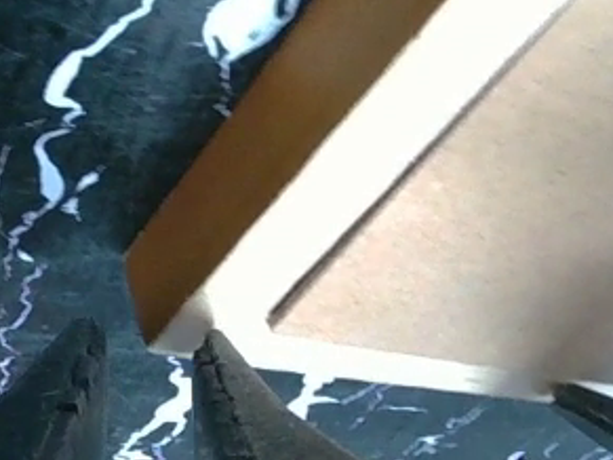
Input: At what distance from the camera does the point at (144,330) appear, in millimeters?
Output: 148mm
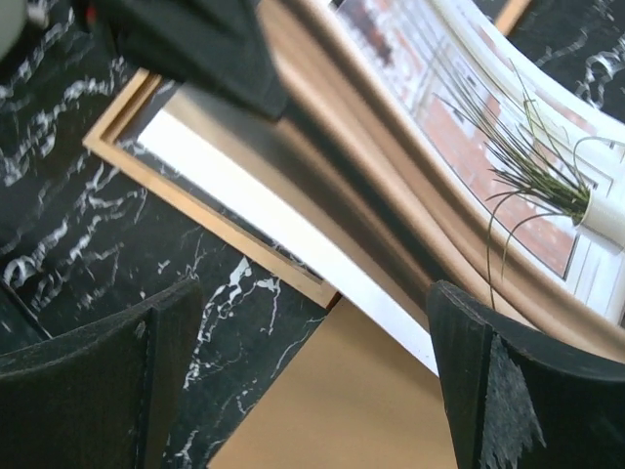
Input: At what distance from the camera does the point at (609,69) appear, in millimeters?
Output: 399mm
